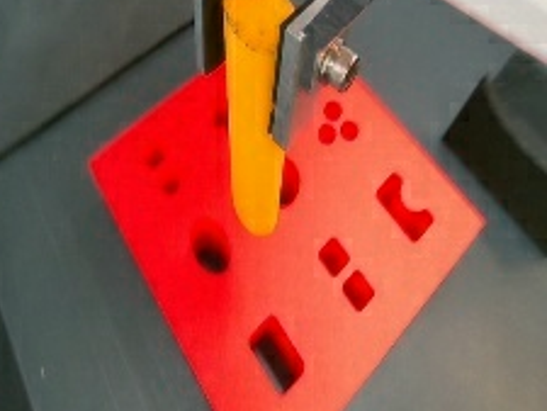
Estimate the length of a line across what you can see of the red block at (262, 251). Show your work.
Real span ~ 22.7 cm
Edge pixels: (173, 330), (402, 130)
Apparent span = sqrt((402 - 173)**2 + (330 - 130)**2) = 304 px
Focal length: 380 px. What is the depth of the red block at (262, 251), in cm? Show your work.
Depth = focal length * real span / apparent span = 380 * 22.7 / 304 = 28.4 cm
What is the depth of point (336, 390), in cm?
25.2
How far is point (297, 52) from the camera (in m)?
0.107
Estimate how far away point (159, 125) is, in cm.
33.3
